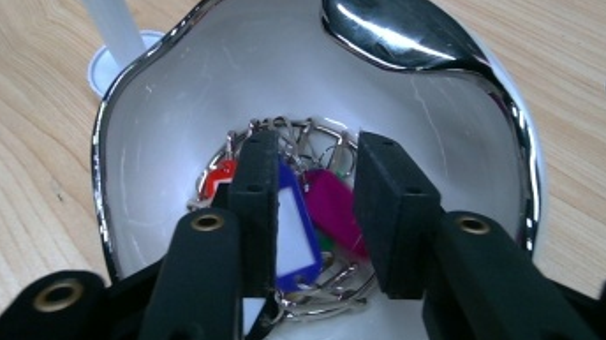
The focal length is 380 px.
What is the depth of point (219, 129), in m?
0.169
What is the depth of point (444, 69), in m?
0.089
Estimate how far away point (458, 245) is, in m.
0.065
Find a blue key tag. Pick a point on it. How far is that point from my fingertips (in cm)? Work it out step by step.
Where the fingertips would meet: at (316, 173), depth ≈ 11.2 cm
Blue key tag: at (298, 252), depth ≈ 14.0 cm
Ahead = object depth - fingertip depth = 14.0 - 11.2 = 2.8 cm
Right of the fingertips ≈ -0.4 cm
Down from the fingertips ≈ 3.0 cm
Total distance = sqrt(ahead^2 + right^2 + down^2) = sqrt(2.8^2 + (-0.4)^2 + 3.0^2) = 4.1 cm
